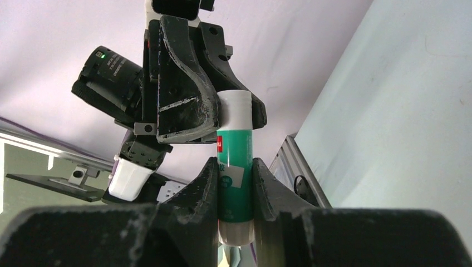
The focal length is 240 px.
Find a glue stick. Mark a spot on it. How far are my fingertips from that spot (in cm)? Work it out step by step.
Where the fingertips would meet: at (236, 162), depth ≈ 14.9 cm
Glue stick: at (235, 132), depth ≈ 12.3 cm
Forward = object depth − fingertip depth = 12.3 − 14.9 = -2.6 cm
Right of the fingertips ≈ -0.1 cm
Down from the fingertips ≈ -1.8 cm
Straight-line distance = √(forward² + right² + down²) = √((-2.6)² + (-0.1)² + (-1.8)²) = 3.2 cm
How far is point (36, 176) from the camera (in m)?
0.645
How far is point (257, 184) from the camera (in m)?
0.101
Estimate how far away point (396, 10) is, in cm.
47.1
